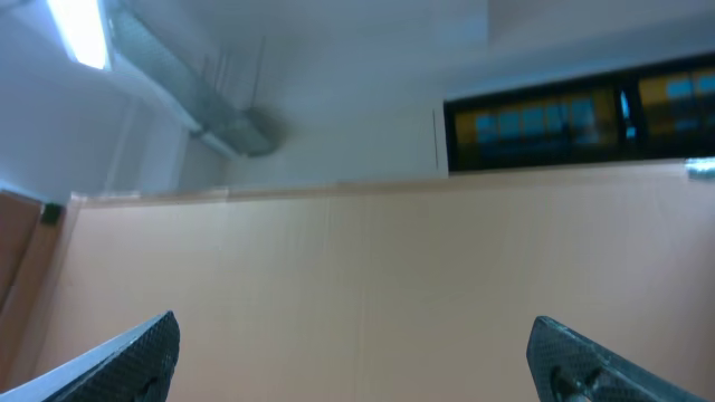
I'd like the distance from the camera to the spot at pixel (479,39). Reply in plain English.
Around 2.04 m.

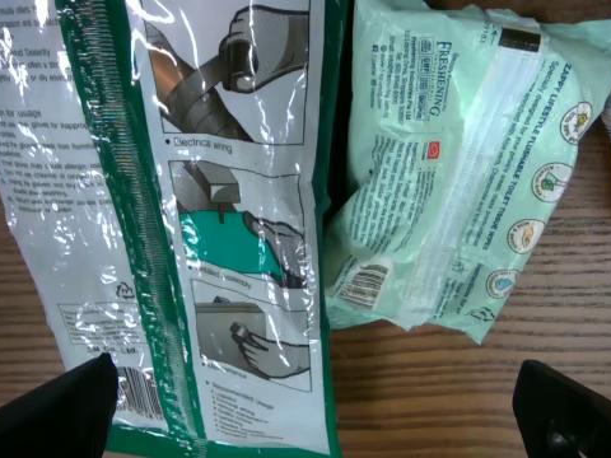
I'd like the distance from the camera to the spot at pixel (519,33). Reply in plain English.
Around 0.11 m.

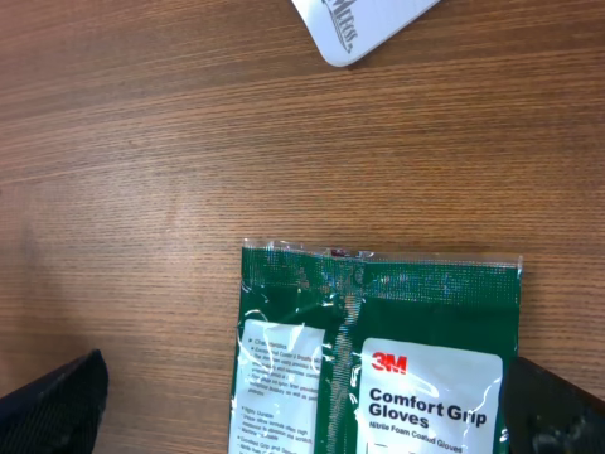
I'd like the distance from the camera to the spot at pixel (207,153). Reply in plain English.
Around 0.25 m.

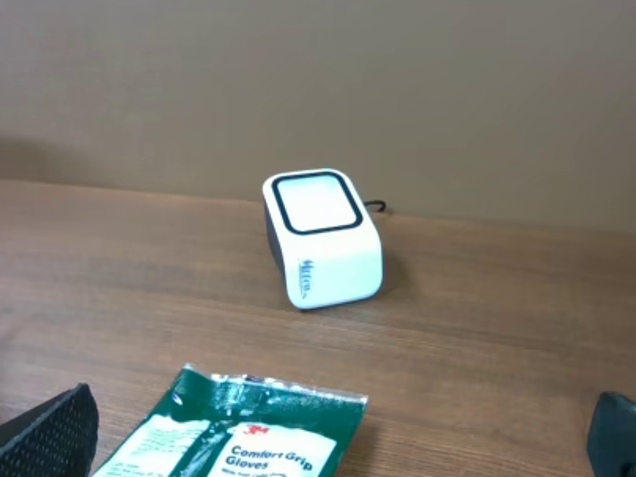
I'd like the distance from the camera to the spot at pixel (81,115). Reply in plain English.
Around 0.71 m.

